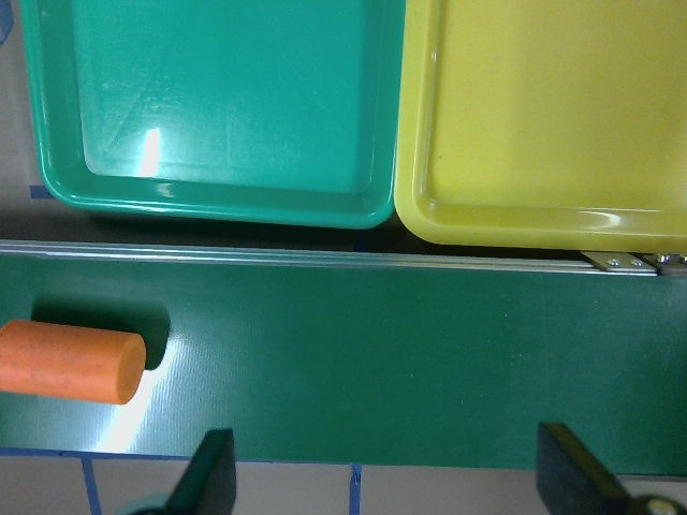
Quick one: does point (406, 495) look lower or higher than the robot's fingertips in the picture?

lower

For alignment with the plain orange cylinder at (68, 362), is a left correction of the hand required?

yes

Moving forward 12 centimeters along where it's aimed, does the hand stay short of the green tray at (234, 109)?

yes

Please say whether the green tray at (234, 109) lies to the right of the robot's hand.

no

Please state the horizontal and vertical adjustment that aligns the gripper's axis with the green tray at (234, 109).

3.6 inches to the left, 5.5 inches up

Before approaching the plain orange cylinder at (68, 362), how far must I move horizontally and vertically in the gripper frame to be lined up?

7.1 inches to the left, 0.8 inches down

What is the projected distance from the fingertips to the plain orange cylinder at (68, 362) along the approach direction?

5.5 inches

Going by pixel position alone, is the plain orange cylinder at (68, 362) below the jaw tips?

no

